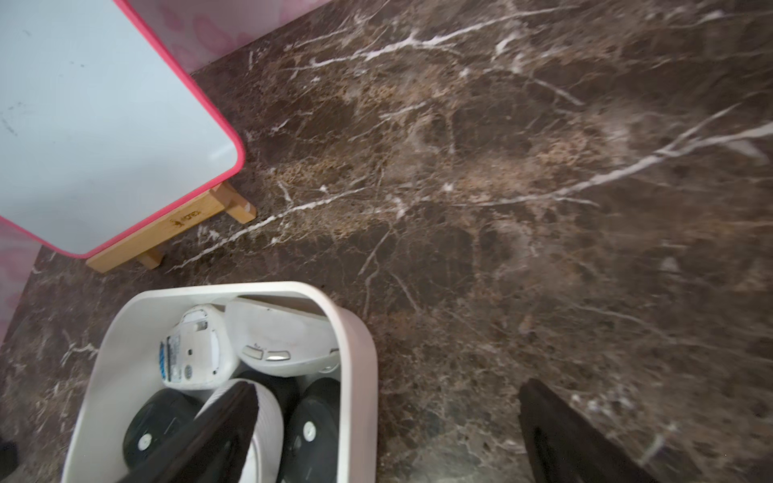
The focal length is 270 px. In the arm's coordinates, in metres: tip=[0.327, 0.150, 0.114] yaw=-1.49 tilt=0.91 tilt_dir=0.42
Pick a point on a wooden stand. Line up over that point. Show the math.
Wooden stand: at (221, 198)
Going straight down, the gripper lands at: (443, 379)
Offset right in the image ≈ -0.185 m
Offset up in the image ≈ 0.139 m
Image right, in the arm's axes = (cos(yaw), sin(yaw)) = (cos(-1.49), sin(-1.49)) = (0.081, -0.997)
Image up, in the arm's axes = (-sin(yaw), cos(yaw)) = (0.997, 0.081)
Move = offset right · image right + offset up · image up = -0.185 · (0.081, -0.997) + 0.139 · (0.997, 0.081) = (0.124, 0.196) m
New position = tip + move = (0.327, 0.150) + (0.124, 0.196) = (0.451, 0.346) m
Length of the move = √(0.124² + 0.196²) = 0.232 m
Lined up to begin with (within 0.02 m)? 0.232 ≥ 0.02, so no
